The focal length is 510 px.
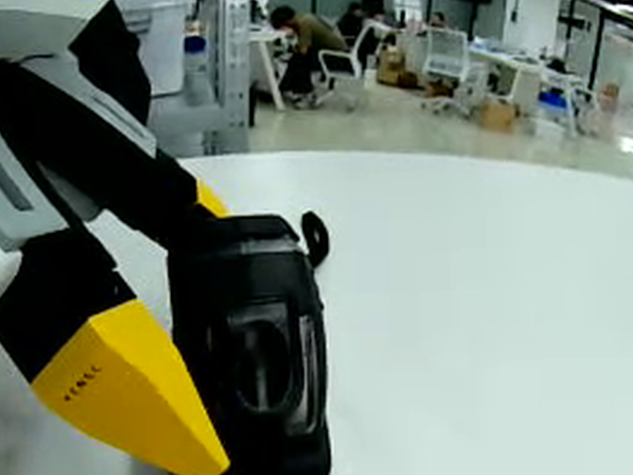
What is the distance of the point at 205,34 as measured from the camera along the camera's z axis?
55.83 inches

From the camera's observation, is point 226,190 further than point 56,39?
Yes

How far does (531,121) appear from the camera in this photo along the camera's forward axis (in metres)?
4.496

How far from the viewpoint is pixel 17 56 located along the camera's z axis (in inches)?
5.09

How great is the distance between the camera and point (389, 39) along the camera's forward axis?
5101 mm

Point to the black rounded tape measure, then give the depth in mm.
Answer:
(257, 370), 134 mm

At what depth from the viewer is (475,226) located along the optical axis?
40.5 centimetres

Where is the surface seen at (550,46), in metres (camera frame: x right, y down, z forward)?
(2.779, -2.475, 5.448)

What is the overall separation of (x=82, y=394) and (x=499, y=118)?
4624 mm

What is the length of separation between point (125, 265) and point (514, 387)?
248 mm

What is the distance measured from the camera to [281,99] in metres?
4.247

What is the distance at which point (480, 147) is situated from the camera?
3.647 meters

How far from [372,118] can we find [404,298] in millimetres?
4004

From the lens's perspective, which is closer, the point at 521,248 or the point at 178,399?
the point at 178,399

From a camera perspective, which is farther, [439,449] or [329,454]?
[439,449]

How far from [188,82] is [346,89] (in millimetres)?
3677

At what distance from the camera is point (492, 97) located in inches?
171.62

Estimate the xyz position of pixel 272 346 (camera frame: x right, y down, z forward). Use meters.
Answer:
(-0.012, 0.030, 0.136)
